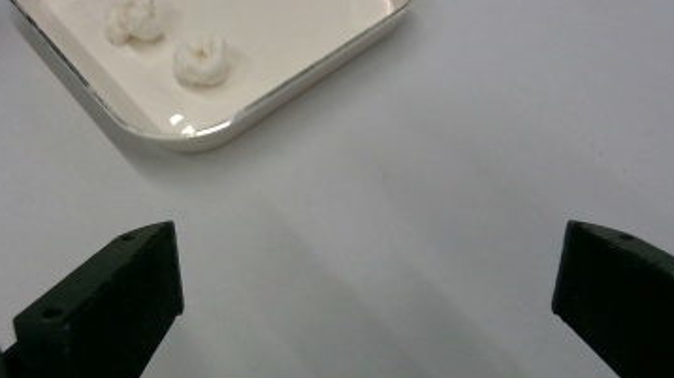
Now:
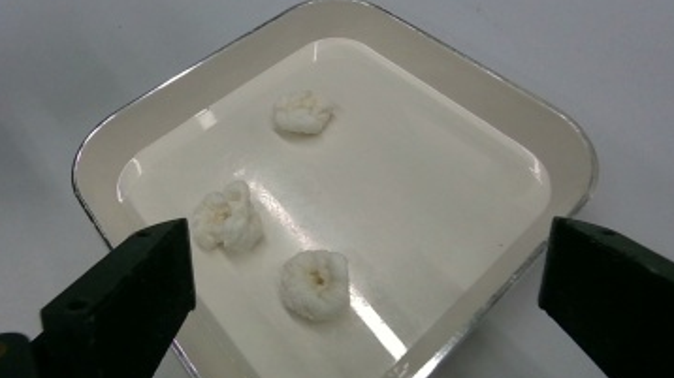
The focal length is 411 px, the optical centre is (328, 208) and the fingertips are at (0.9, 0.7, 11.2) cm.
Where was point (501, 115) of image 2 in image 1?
out of view
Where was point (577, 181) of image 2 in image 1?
out of view
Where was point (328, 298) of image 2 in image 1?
[209, 63]
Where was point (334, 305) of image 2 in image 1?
[213, 68]
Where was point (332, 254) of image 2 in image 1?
[214, 36]
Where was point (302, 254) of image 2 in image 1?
[191, 39]
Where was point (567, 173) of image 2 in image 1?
out of view
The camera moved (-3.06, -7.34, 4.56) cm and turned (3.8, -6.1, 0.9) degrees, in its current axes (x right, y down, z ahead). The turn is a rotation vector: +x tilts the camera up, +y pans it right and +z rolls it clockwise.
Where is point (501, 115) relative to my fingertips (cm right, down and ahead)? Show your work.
Match in image 1: out of view, so can't triangulate
Depth ≈ 16.2 cm
Right of the camera = (x - centre x) * depth / focal length = (501 - 328) * 16.2 / 411 = 6.8 cm
Down from the camera = (y - centre y) * depth / focal length = (115 - 208) * 16.2 / 411 = -3.7 cm
From the fingertips = (right, down, depth) - fingertips = (6.8, -3.7, 16.2) - (0.9, 0.7, 11.2) = (5.9, -4.4, 5.0) cm
Would the fingertips close on that exact spot? no
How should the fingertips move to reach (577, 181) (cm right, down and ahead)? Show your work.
Match in image 1: out of view, so can't triangulate
Depth ≈ 13.7 cm
Right of the camera = (x - centre x) * depth / focal length = (577 - 328) * 13.7 / 411 = 8.3 cm
Down from the camera = (y - centre y) * depth / focal length = (181 - 208) * 13.7 / 411 = -0.9 cm
From the fingertips = (right, down, depth) - fingertips = (8.3, -0.9, 13.7) - (0.9, 0.7, 11.2) = (7.4, -1.6, 2.5) cm
Would the fingertips close on that exact spot? no
